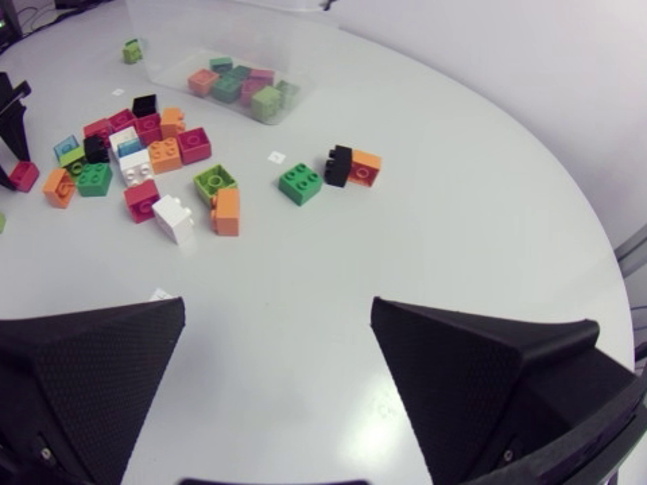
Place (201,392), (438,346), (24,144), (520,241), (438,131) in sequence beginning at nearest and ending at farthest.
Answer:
(438,346)
(201,392)
(24,144)
(520,241)
(438,131)

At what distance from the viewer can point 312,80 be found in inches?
15.01

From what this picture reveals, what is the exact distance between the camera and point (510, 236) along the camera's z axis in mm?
357

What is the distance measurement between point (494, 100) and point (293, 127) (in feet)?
1.687

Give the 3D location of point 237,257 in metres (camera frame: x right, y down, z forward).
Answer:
(-0.075, 0.014, 0.264)

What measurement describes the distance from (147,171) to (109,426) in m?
0.273

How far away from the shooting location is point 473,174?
40.0 centimetres

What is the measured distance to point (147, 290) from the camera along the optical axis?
229 mm

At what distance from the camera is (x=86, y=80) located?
0.347 meters

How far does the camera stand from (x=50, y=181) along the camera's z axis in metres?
0.217

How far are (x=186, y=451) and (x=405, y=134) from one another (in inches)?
17.51

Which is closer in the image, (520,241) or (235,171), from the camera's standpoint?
(235,171)

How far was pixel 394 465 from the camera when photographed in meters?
0.203

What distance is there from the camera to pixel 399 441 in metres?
0.214

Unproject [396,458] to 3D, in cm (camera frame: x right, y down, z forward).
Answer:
(6.8, 18.1, 20.6)

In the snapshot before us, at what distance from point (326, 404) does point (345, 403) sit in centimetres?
1.6

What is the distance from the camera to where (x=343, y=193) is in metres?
0.326

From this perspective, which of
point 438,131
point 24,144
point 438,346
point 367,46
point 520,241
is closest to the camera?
point 438,346

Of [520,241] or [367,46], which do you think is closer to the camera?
[520,241]

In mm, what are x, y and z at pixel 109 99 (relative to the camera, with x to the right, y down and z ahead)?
(-307, -211, 333)

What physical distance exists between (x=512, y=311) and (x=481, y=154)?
258mm

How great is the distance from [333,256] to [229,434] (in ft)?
0.591

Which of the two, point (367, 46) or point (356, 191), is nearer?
point (356, 191)
